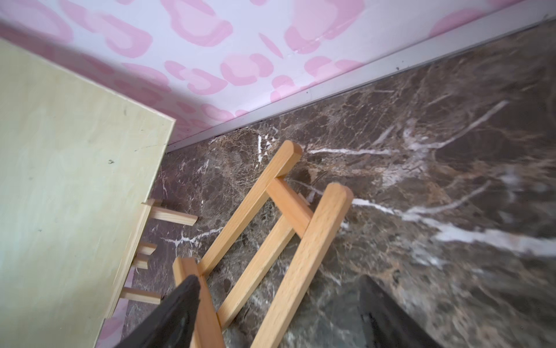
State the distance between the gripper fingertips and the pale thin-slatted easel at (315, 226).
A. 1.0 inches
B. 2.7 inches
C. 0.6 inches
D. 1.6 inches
B.
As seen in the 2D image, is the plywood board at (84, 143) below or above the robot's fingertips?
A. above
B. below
A.
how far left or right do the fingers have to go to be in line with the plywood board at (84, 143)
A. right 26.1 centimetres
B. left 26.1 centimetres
B.
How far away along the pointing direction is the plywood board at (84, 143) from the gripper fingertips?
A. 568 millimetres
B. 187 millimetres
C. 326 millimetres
B.
